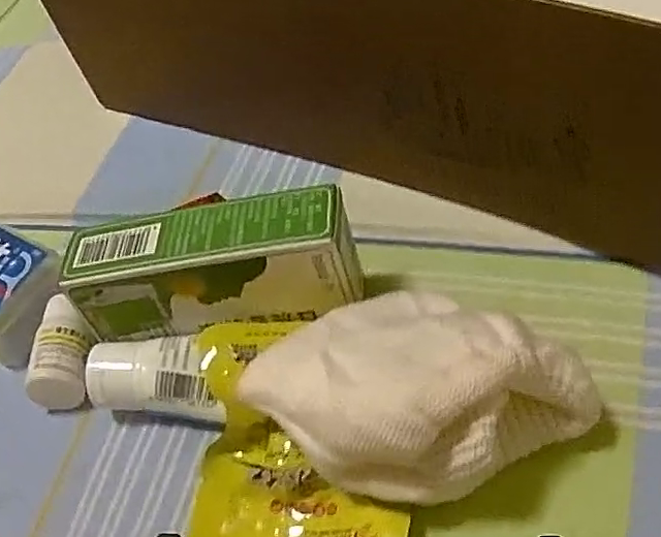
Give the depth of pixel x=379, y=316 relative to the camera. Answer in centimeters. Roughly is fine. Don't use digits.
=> twenty-six centimetres
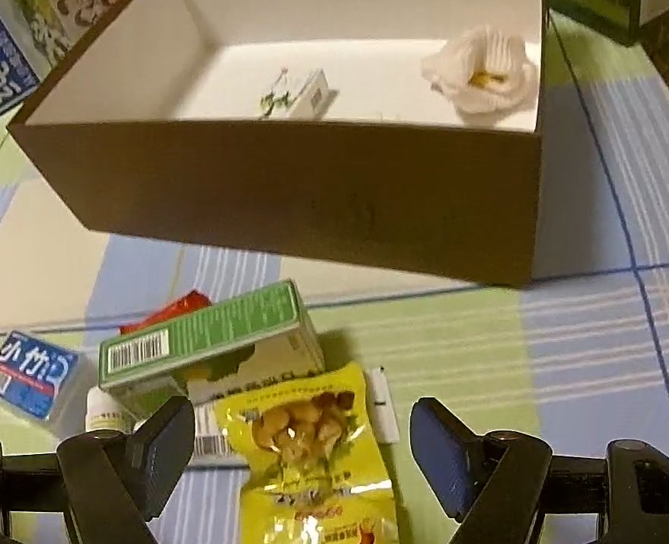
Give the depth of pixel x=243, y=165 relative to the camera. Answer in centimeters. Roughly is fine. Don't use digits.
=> thirty centimetres
